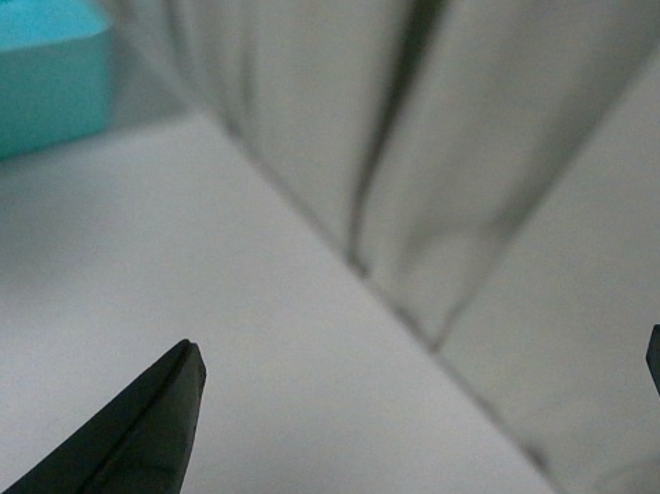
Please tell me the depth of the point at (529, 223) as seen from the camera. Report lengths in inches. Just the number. 9.6
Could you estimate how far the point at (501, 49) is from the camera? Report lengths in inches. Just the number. 8.4
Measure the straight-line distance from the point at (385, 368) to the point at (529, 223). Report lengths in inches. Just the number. 7.1
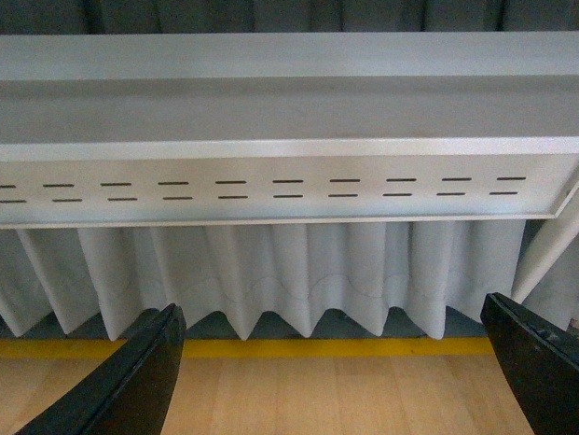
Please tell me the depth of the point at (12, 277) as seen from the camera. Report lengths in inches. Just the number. 28.7
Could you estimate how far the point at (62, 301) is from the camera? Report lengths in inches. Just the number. 28.8
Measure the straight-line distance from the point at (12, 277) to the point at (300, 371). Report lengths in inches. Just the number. 23.9
